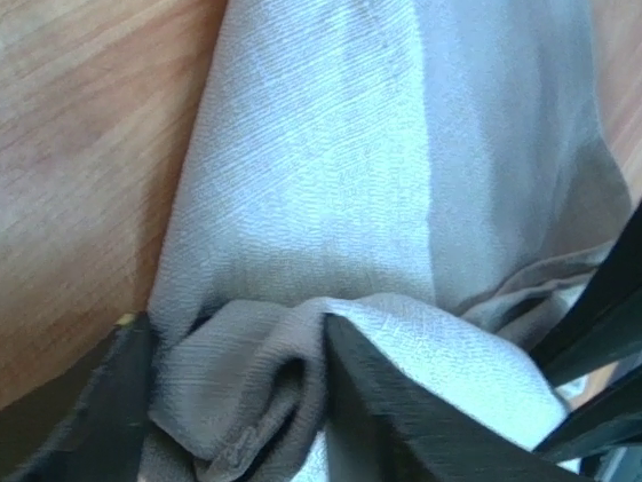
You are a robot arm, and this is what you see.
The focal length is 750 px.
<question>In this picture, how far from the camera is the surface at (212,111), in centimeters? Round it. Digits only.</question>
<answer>15</answer>
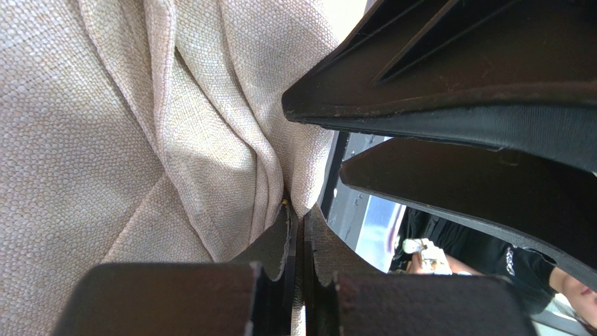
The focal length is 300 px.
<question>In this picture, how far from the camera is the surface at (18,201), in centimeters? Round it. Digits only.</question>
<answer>8</answer>
